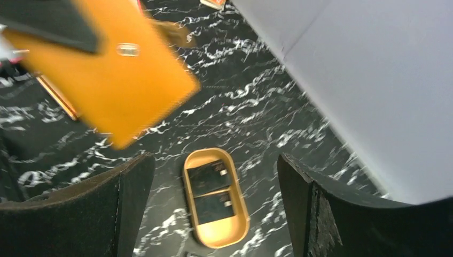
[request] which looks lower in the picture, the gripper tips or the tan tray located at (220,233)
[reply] The tan tray located at (220,233).
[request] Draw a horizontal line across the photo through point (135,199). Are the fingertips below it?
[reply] No.
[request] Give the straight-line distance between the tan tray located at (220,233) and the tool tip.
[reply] Roughly 361 millimetres.
